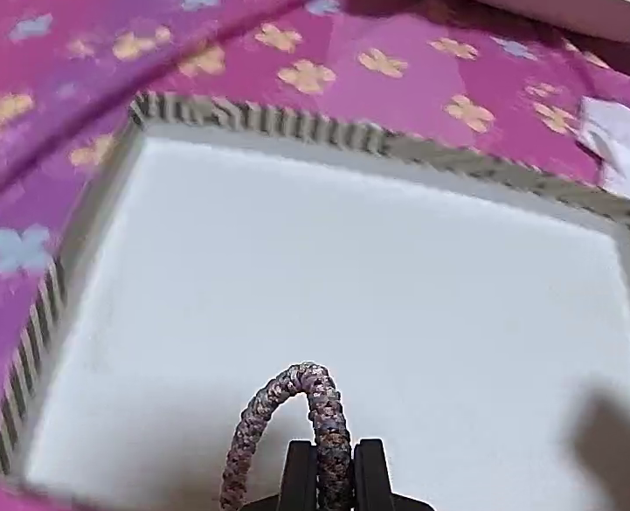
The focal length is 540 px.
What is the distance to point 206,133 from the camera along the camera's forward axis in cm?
31.7

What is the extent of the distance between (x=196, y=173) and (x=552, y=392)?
0.236 m

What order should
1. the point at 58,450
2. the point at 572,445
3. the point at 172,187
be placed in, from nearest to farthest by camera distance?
the point at 58,450 → the point at 572,445 → the point at 172,187

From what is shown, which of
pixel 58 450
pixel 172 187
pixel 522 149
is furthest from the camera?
pixel 522 149

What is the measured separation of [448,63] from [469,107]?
0.065 metres

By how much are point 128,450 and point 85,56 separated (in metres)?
0.314

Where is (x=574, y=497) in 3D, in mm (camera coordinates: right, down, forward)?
(129, 118, 225)

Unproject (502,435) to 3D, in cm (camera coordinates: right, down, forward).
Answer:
(9.2, 8.7, 24.1)

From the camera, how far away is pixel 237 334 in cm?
25.2

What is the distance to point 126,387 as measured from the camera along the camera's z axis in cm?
22.6

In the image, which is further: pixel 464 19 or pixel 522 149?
pixel 464 19

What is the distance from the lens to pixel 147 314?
0.251 meters

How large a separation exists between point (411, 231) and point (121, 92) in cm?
21.1

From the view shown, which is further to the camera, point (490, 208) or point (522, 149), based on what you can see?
point (522, 149)

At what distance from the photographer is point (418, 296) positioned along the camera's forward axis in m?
0.282

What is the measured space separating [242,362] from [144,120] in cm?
16.4

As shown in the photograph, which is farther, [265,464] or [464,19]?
[464,19]

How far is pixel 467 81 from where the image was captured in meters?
0.434

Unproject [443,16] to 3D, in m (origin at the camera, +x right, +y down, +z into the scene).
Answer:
(0.128, -0.250, 0.506)

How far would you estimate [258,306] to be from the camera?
26.3 centimetres

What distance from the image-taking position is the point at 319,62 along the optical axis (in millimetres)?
409

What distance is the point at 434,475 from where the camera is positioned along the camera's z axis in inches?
8.81

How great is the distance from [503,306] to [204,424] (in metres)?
0.174
